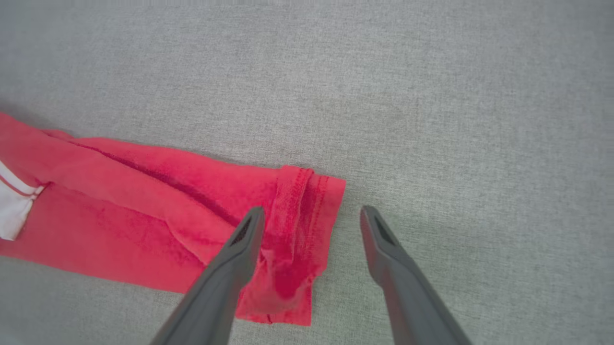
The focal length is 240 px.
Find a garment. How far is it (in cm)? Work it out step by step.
Position in the image: (141, 206)
Opposite edges: (147, 286), (172, 149)
Size in the image = sqrt((172 - 147)^2 + (286 - 149)^2) = 139 px
Real size ≈ 10.7 cm
Depth = focal length * real size / size in the image = 240 * 10.7 / 139 = 18.5 cm
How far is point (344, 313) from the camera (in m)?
0.16
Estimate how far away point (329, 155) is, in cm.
17.7
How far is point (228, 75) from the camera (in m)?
0.21
